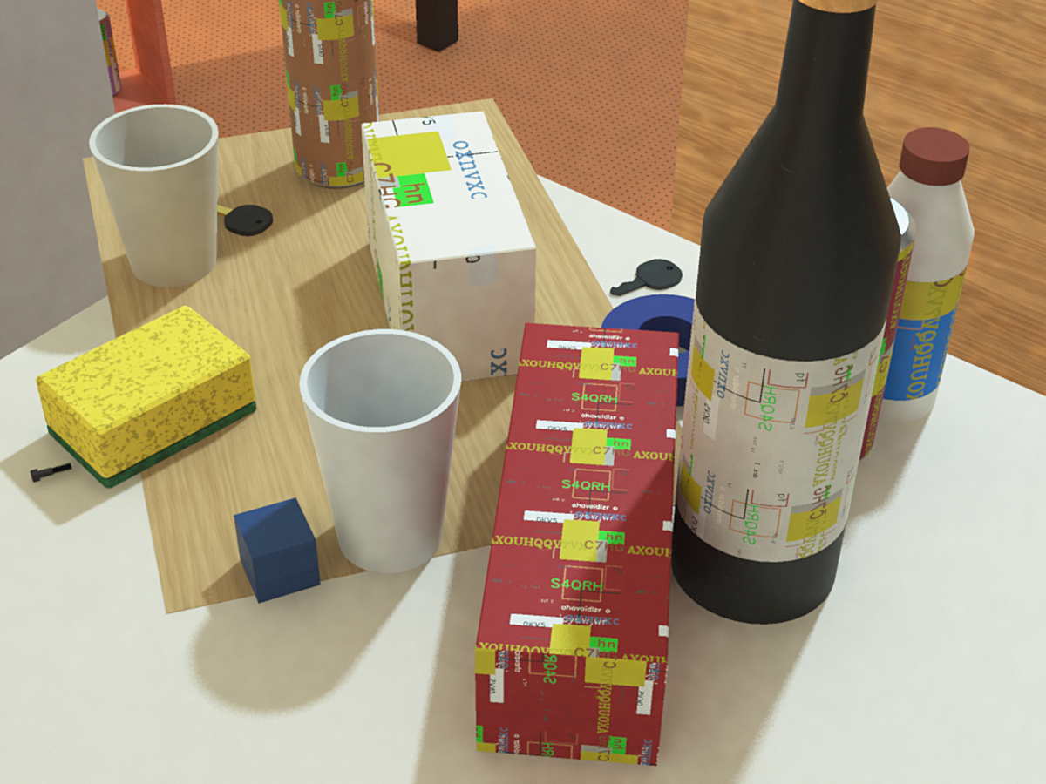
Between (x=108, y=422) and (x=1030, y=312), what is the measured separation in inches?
30.17

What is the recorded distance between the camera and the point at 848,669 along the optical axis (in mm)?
694

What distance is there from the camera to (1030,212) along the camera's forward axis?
119.8 centimetres

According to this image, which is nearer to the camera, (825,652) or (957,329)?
(825,652)

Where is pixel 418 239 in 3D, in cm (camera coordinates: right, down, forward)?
(-5.1, -7.5, 79.6)

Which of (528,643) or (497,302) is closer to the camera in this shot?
(528,643)

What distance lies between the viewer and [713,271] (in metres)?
0.616

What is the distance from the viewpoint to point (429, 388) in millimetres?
722

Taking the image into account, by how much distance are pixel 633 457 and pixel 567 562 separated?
0.070 metres

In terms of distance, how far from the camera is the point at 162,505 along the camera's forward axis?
2.513 feet

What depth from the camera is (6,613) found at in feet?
2.341

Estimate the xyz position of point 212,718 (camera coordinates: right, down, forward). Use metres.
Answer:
(-0.129, 0.136, 0.671)

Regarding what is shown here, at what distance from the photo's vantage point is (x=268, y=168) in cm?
99.3

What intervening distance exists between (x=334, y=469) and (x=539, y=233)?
0.963 feet

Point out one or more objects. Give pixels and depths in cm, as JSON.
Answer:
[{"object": "key", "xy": [651, 277], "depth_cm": 90.6}]

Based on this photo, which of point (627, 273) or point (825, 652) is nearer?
point (825, 652)

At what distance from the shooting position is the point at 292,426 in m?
0.810

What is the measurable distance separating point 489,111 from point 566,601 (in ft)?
1.608
